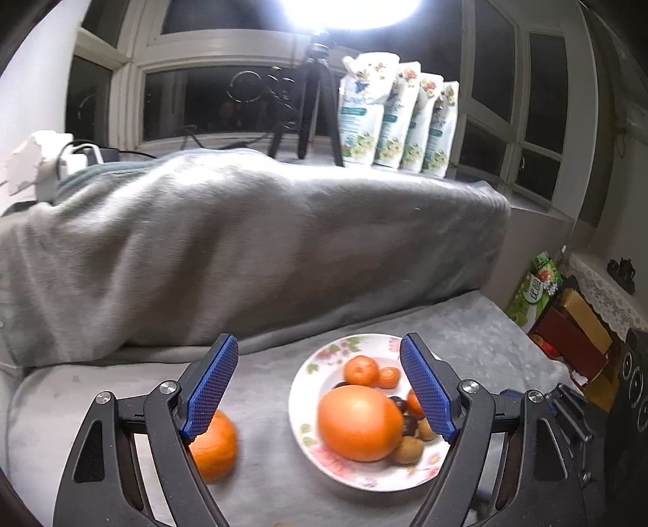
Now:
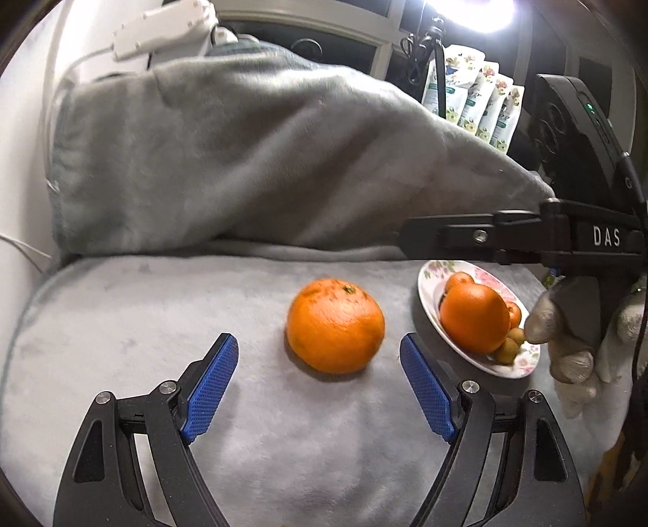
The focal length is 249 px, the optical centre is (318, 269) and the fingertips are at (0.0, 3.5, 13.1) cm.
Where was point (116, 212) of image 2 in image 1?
[46, 334]
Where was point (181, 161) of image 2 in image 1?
[68, 298]
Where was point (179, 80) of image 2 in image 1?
[41, 230]
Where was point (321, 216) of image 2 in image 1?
[198, 320]
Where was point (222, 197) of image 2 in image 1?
[102, 327]
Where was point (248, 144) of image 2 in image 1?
[103, 279]
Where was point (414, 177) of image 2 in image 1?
[277, 266]
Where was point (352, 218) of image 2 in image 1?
[225, 317]
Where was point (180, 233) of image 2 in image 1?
[89, 352]
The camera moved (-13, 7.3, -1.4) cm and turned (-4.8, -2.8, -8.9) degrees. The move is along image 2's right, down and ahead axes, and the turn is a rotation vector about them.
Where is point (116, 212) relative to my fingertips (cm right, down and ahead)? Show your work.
Same point in image 1: (46, 334)
Lens distortion: too large to triangulate
Estimated depth ≈ 18.7 cm
Right of the camera ≈ -20.6 cm
Down from the camera ≈ -5.8 cm
From the fingertips = (right, down, depth) - fingertips = (-20.6, -5.8, 18.7) - (0.0, 3.5, 13.1) = (-20.6, -9.3, 5.6) cm
Between the fingers? no
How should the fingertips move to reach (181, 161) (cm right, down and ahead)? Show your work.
Same point in image 1: (68, 298)
Lens distortion: too large to triangulate
Estimated depth ≈ 18.3 cm
Right of the camera ≈ -12.3 cm
Down from the camera ≈ -9.7 cm
From the fingertips = (right, down, depth) - fingertips = (-12.3, -9.7, 18.3) - (0.0, 3.5, 13.1) = (-12.3, -13.2, 5.2) cm
Between the fingers? no
